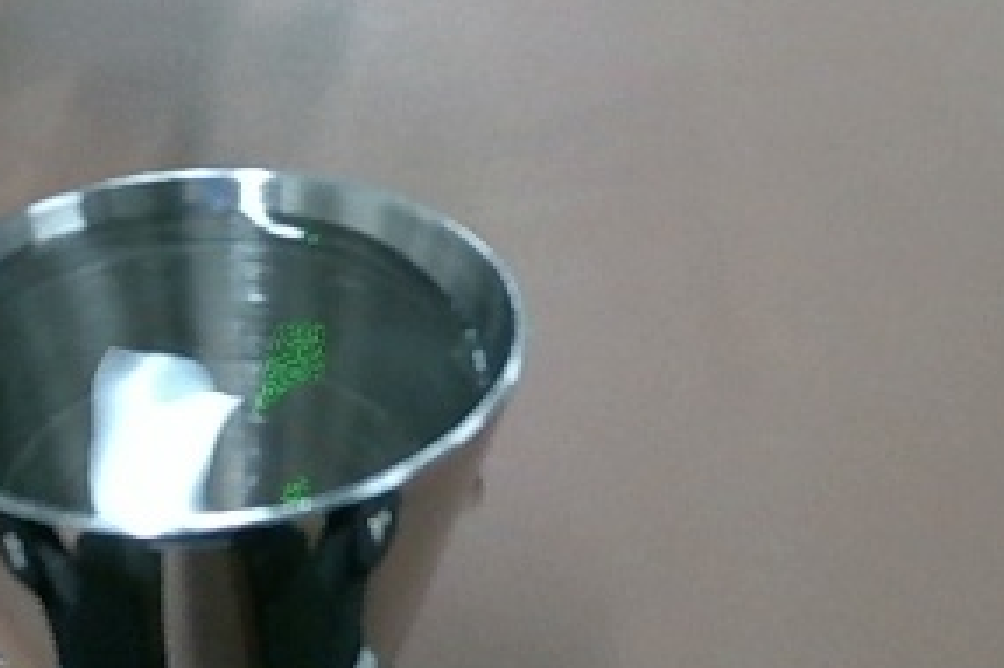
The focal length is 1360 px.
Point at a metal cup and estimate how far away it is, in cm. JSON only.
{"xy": [211, 393], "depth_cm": 11.9}
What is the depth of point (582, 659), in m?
0.227
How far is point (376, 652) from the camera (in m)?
0.098
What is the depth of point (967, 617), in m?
0.236
